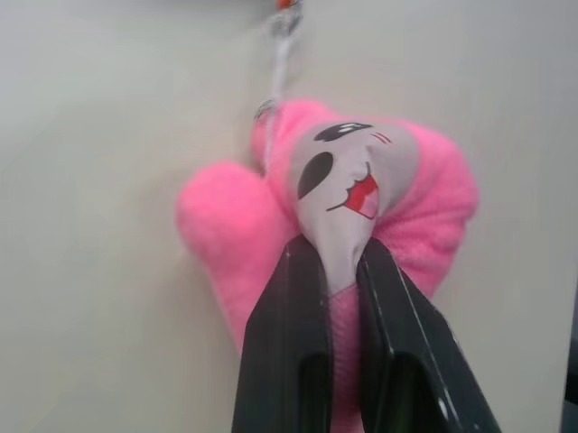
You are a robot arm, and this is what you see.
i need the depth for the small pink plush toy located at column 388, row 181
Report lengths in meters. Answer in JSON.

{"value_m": 0.088}

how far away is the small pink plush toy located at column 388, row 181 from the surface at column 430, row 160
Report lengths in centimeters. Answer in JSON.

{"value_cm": 1.9}

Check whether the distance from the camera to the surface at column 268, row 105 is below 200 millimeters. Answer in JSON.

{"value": true}

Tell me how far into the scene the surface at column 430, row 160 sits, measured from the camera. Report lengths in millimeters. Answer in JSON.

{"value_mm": 98}

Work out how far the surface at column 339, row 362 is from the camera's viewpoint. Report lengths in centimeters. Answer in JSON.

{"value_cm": 6.7}

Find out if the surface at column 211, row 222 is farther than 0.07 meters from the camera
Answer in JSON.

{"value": true}

